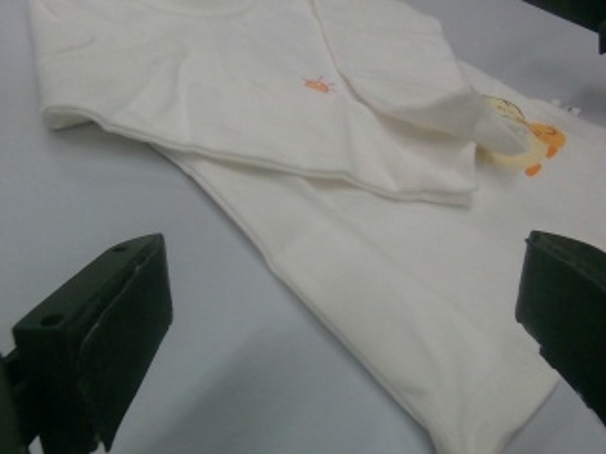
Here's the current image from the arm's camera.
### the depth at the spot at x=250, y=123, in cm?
22.1 cm.

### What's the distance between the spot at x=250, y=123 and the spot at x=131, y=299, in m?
0.162 m.

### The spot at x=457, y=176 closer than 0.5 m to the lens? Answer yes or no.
Yes.

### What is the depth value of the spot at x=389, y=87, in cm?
26.7 cm.

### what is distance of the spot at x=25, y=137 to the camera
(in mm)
189 mm.

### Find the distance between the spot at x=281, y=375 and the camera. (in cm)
13.9 cm.

